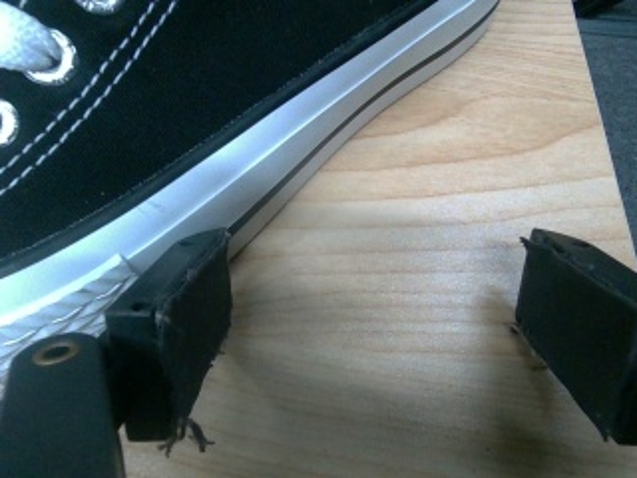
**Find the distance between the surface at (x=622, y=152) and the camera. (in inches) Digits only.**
34.8

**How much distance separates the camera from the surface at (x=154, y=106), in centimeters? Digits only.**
8.4

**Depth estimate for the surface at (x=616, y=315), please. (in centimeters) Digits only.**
6.5

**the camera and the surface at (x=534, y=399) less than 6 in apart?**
Yes.

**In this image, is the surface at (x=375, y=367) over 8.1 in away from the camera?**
No.

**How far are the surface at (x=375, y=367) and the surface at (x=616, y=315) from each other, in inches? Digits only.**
2.1

